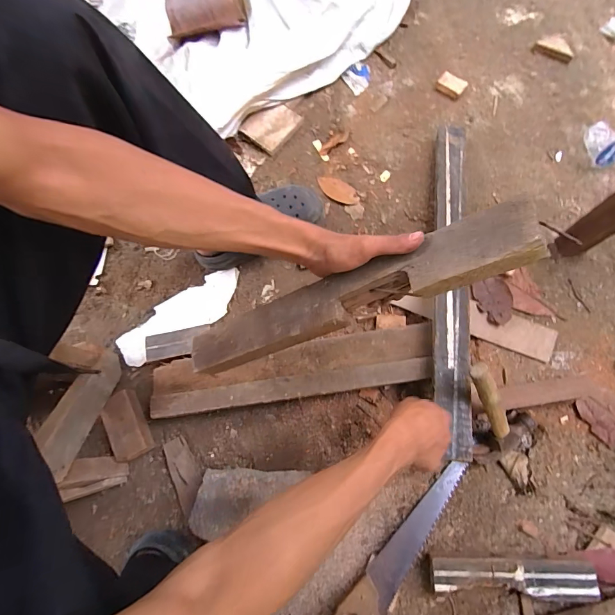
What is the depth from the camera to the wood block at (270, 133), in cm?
84.4
